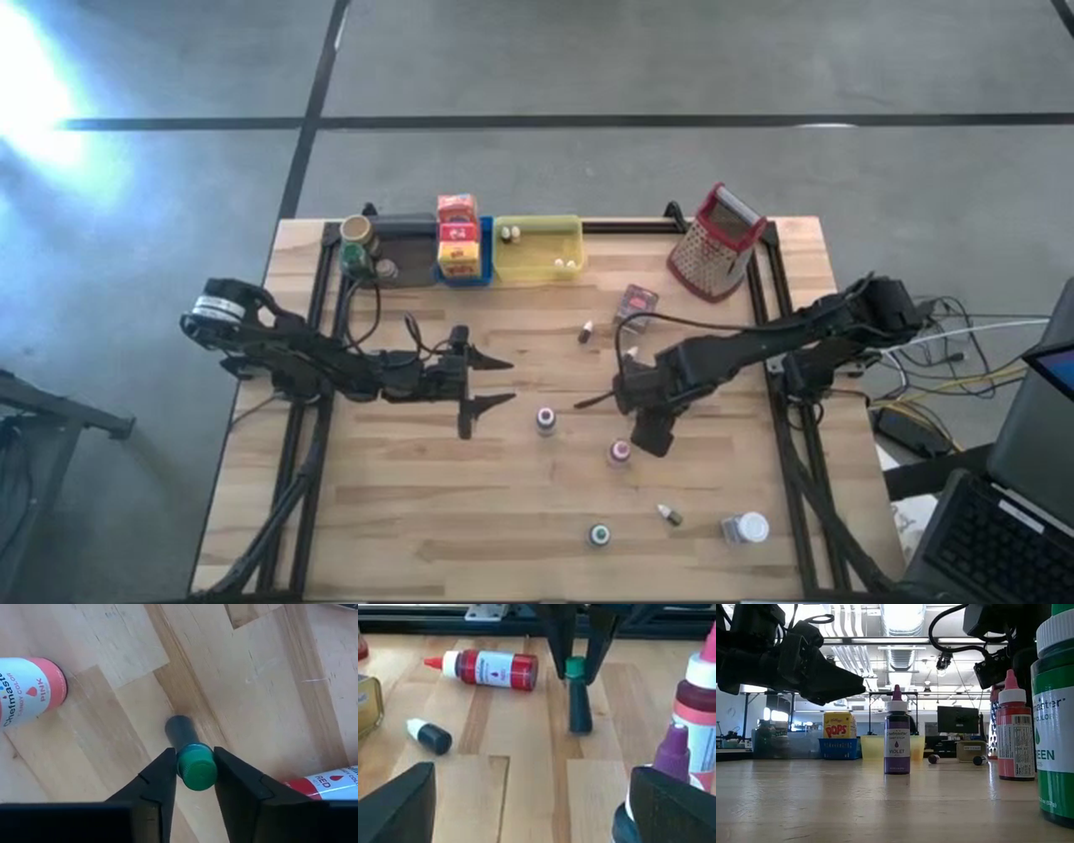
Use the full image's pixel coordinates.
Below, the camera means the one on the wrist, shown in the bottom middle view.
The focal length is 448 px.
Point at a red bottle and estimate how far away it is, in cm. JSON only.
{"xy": [489, 670], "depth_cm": 44.9}
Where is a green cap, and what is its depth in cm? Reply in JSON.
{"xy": [575, 668], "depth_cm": 35.7}
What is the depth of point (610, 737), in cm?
37.6
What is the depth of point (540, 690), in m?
0.454
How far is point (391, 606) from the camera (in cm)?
67.1
